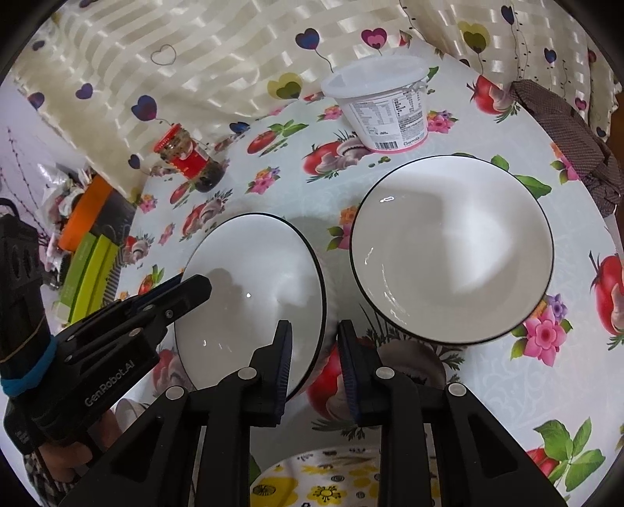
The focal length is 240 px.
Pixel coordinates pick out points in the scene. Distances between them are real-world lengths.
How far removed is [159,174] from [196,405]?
0.66 m

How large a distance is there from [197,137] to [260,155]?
0.23 meters

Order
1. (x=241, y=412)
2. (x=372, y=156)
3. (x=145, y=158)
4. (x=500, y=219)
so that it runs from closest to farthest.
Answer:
(x=241, y=412)
(x=500, y=219)
(x=372, y=156)
(x=145, y=158)

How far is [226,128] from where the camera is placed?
1.529ft

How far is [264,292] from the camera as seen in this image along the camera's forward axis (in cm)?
16.4

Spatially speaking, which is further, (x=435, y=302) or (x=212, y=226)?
(x=212, y=226)

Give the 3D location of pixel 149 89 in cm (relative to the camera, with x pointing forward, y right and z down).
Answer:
(29.9, -32.7, -35.4)

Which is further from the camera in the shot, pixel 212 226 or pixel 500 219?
pixel 212 226

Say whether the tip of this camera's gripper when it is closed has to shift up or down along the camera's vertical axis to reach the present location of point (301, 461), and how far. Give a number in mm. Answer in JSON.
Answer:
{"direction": "down", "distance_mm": 73}

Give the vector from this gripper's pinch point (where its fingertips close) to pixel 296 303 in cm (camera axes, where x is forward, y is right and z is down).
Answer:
(2.1, -1.0, -1.2)

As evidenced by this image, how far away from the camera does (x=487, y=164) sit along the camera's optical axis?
11.0cm

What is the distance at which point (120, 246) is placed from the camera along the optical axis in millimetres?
510

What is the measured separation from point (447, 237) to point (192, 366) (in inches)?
8.04

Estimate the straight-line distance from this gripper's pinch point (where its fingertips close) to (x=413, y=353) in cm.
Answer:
7.4

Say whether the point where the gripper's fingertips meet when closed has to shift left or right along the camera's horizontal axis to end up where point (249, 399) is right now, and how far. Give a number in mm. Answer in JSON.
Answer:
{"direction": "left", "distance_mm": 21}

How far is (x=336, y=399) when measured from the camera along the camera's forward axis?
0.503 feet

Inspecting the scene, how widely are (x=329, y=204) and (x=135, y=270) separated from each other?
451 mm

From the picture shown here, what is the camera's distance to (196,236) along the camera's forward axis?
0.34 m

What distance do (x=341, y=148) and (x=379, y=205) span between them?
0.572 feet

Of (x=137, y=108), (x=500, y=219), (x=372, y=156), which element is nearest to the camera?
(x=500, y=219)

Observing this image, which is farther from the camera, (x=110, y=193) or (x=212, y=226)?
(x=110, y=193)

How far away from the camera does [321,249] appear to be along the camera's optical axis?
0.723ft

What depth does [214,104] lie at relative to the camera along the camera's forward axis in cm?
38.3

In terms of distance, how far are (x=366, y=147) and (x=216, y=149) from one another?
40.3cm

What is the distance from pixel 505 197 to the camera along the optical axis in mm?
109

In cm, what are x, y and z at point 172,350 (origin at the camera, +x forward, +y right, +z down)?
(25.7, -17.8, 10.9)

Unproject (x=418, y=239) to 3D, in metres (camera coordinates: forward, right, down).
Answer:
(0.158, 0.076, -0.018)
